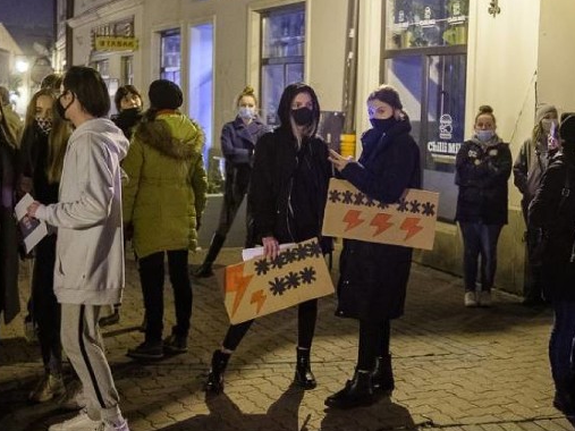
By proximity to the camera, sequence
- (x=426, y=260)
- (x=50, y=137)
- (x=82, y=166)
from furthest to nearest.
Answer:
(x=426, y=260) > (x=50, y=137) > (x=82, y=166)

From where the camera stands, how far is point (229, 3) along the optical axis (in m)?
15.5

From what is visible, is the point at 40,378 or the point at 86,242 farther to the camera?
the point at 40,378

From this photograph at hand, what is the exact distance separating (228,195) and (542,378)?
4.23 metres

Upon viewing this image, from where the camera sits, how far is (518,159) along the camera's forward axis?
851 cm

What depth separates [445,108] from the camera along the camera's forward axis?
1074 cm

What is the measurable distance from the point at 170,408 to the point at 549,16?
17.8ft

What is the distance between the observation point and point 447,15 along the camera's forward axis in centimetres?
1051

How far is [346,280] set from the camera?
18.6 feet

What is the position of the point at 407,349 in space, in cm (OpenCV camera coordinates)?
(89, 99, 704)

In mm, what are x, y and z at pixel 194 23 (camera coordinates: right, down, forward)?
(-1651, -3416, 16910)

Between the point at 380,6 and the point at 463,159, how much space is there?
3.69 m

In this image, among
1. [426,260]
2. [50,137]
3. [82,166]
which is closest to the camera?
[82,166]

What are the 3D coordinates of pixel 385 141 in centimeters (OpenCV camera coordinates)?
(57, -43, 551)

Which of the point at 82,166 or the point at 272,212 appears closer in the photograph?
the point at 82,166

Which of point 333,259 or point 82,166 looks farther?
point 333,259

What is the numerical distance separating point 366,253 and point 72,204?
6.03 ft

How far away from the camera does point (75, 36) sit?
26550 mm

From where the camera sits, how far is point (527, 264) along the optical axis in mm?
8940

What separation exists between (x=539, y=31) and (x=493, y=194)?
1710mm

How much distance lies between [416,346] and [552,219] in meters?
2.00

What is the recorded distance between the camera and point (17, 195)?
216 inches

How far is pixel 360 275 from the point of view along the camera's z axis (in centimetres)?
562
